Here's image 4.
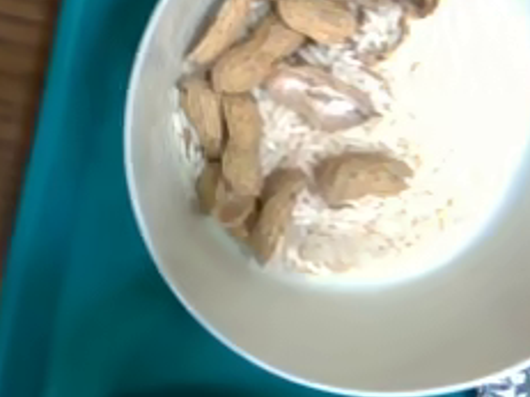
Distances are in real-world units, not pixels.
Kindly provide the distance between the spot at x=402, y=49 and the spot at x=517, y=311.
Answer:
Estimated: 7.0 cm.
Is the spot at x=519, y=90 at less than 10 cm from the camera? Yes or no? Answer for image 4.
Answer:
no
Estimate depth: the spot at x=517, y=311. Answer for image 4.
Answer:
It's roughly 19.4 cm from the lens.
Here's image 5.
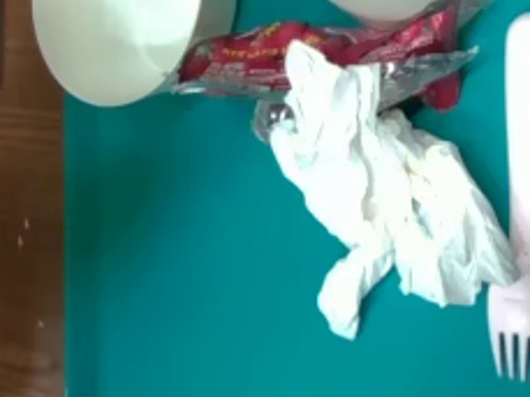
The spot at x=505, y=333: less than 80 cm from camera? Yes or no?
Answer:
yes
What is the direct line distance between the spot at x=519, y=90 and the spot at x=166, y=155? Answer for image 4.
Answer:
About 9.3 cm.
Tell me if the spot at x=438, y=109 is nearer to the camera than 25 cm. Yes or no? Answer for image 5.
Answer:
no
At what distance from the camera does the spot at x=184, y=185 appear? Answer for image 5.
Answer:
Somewhere near 42.5 cm.
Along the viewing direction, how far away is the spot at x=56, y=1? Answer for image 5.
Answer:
Its depth is about 41.3 cm.
